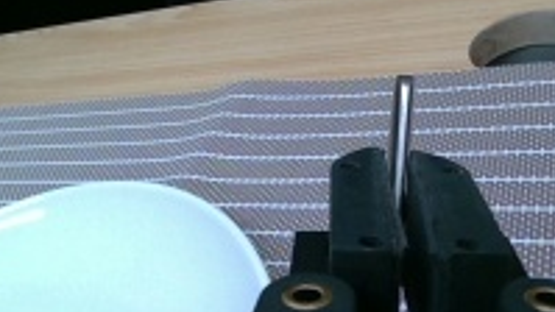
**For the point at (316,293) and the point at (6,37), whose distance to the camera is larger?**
the point at (6,37)

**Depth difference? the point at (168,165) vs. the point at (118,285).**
about 0.051 m

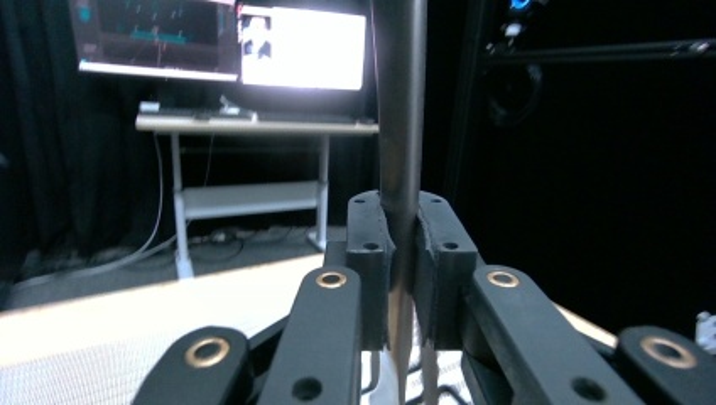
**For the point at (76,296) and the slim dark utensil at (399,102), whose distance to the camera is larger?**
the point at (76,296)

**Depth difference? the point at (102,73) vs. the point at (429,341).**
about 1.353 m

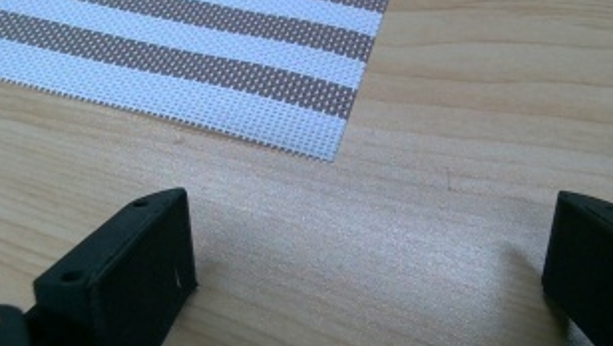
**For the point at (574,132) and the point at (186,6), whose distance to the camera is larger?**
the point at (186,6)

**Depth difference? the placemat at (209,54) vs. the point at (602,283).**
about 0.067 m

